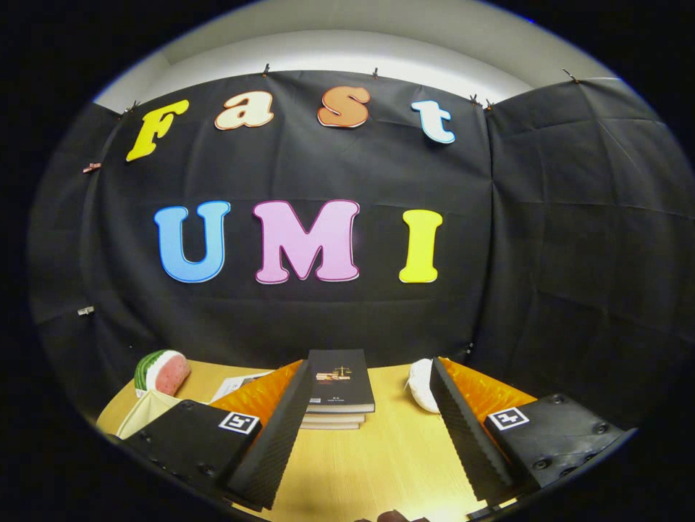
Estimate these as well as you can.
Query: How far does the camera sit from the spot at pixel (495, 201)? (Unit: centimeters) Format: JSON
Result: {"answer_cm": 94.6}
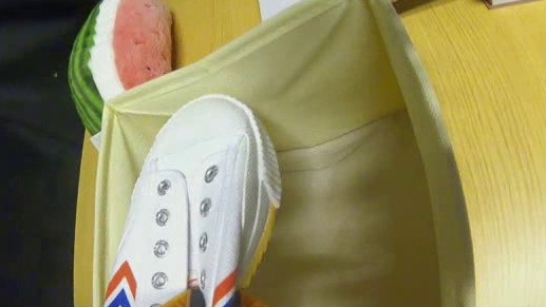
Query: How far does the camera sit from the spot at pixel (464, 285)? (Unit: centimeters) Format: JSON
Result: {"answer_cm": 10.4}
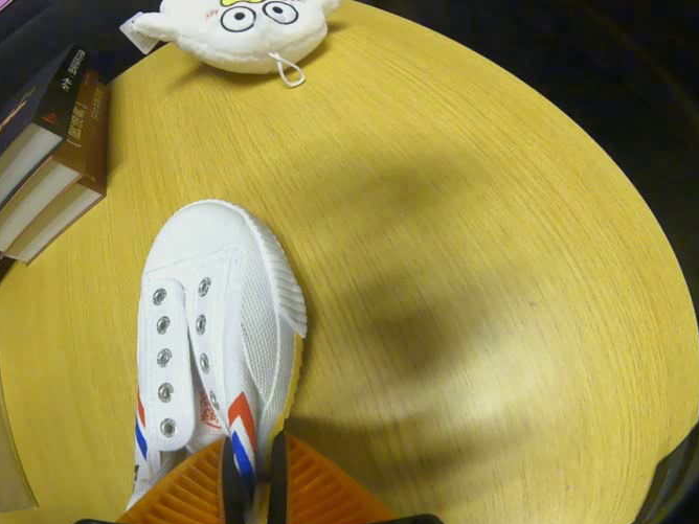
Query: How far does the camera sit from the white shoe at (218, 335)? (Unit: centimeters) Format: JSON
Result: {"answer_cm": 12.6}
